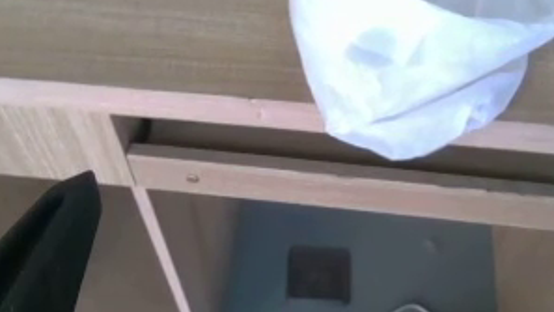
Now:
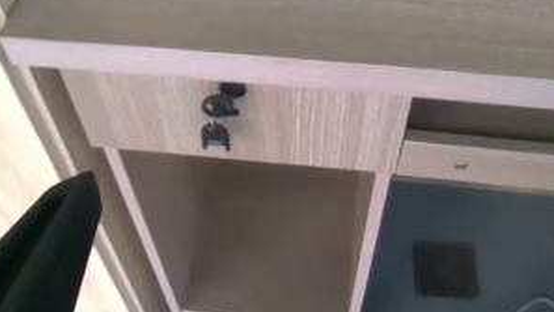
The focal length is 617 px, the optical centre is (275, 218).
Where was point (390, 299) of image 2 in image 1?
[258, 305]
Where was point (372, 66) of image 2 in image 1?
[39, 82]
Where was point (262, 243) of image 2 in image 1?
[118, 250]
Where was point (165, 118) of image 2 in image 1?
out of view
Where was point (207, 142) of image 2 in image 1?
out of view
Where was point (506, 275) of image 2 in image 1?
[377, 281]
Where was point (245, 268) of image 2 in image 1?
[98, 274]
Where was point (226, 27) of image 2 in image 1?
out of view
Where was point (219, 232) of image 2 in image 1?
hidden
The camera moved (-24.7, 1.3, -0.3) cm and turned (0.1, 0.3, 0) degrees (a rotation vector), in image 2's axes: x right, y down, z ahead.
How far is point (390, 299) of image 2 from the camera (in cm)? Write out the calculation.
Same point in image 1: (258, 305)
Lens distortion: small
Without the rotation = (258, 305) rotated by (-0.1, -0.3, 0) degrees = (255, 306)
Disparity in x = 255 - 390 = -135 px
Pixels from centre = 255 - 275 = -20 px
Depth = (focal length * move right - pixels from centre * move ahead) / disparity = (617 * (-24.7) - (-20) * (-0.3)) / (-135) = (-15239.9 - 6) / (-135) = -15245.9 / (-135) = 112.9 cm
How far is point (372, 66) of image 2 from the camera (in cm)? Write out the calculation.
Same point in image 1: (39, 82)
Lens distortion: small
Without the rotation = (39, 82) rotated by (-0.1, -0.3, 0) degrees = (35, 83)
Disparity in x = 35 - 372 = -337 px
Pixels from centre = 35 - 275 = -240 px
Depth = (focal length * move right - pixels from centre * move ahead) / disparity = (617 * (-24.7) - (-240) * (-0.3)) / (-337) = (-15239.9 - 72) / (-337) = -15311.9 / (-337) = 45.4 cm
